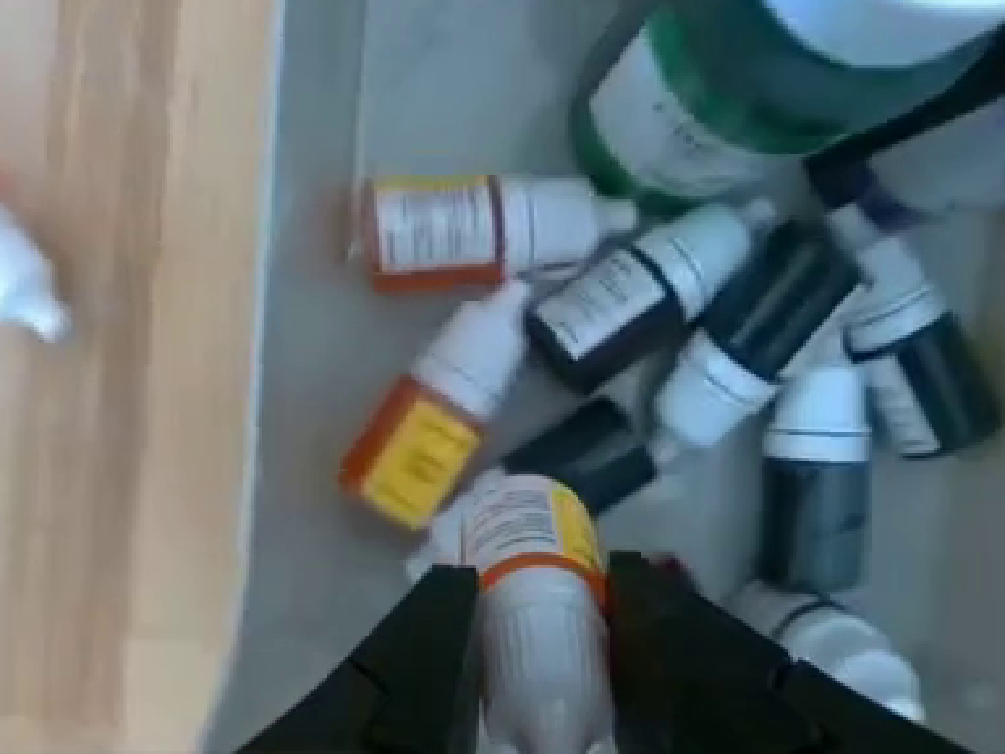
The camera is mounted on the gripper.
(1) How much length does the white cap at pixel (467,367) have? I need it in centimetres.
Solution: Looks like 2.4 centimetres.
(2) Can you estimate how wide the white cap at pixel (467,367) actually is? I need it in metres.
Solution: About 0.014 metres across.
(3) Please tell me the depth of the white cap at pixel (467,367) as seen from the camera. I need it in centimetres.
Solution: The white cap at pixel (467,367) sits about 14.9 centimetres away.
